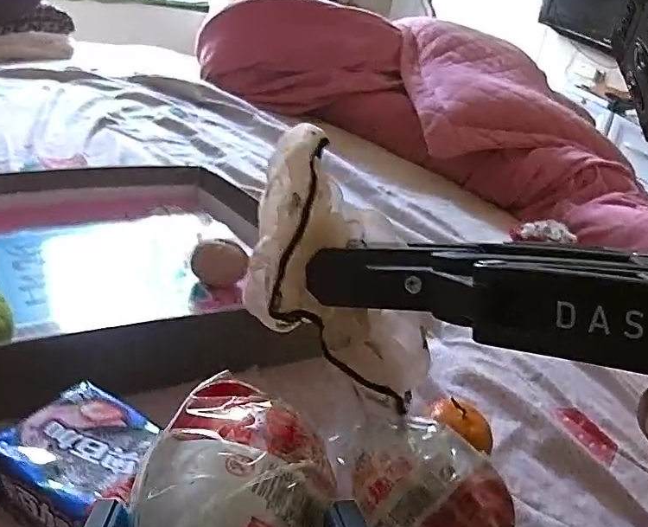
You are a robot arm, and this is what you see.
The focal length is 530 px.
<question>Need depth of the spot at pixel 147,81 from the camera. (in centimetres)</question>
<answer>85.7</answer>
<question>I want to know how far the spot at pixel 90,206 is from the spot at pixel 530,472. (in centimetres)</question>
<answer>35.2</answer>
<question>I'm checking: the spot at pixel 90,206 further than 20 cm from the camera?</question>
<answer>Yes</answer>
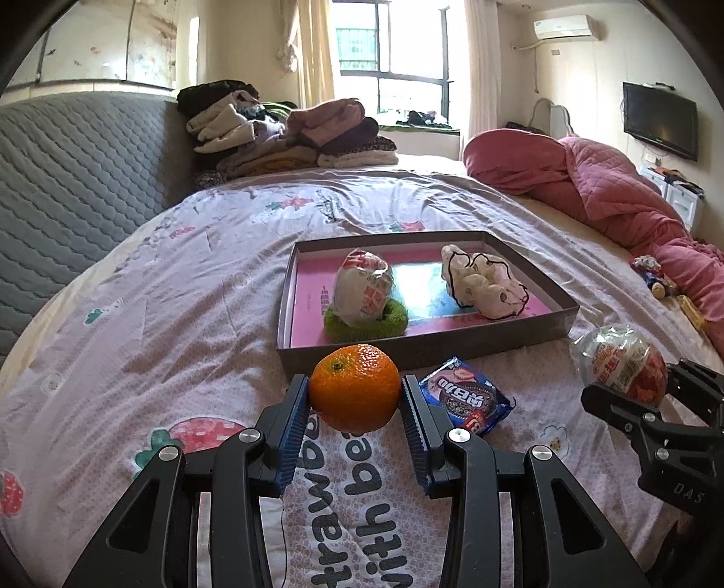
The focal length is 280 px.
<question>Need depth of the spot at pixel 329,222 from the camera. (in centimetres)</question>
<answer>51.8</answer>
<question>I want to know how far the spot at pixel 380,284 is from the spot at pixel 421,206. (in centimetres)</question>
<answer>43.4</answer>
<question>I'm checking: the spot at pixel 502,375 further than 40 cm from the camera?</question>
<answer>No</answer>
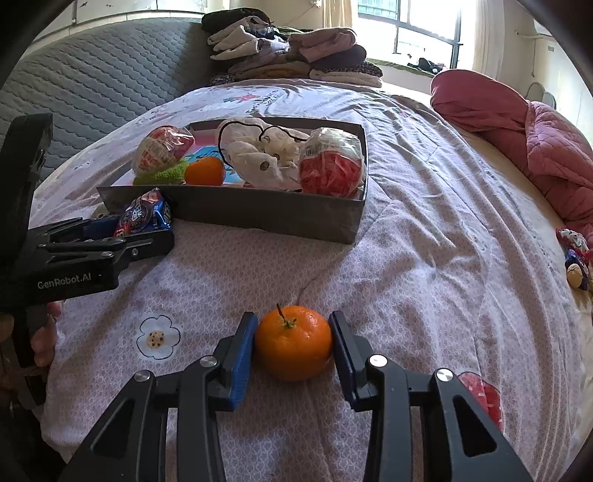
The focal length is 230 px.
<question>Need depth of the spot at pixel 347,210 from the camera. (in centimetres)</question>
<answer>14.6</answer>
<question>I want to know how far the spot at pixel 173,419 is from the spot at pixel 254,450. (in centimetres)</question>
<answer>4.7</answer>
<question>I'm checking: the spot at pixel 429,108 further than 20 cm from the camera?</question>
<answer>Yes</answer>
